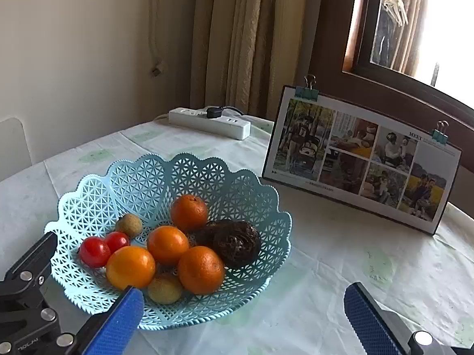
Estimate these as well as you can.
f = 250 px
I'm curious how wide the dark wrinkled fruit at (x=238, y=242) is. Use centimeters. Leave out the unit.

3.7

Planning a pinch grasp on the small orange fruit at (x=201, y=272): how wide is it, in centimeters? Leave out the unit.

3.6

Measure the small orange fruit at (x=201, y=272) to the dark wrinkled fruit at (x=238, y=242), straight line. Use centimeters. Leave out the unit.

3.8

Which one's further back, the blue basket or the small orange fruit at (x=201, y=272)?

blue basket

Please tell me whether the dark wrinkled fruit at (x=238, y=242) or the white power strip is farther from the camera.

white power strip

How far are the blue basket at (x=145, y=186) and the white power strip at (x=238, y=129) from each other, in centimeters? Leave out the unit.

26.0

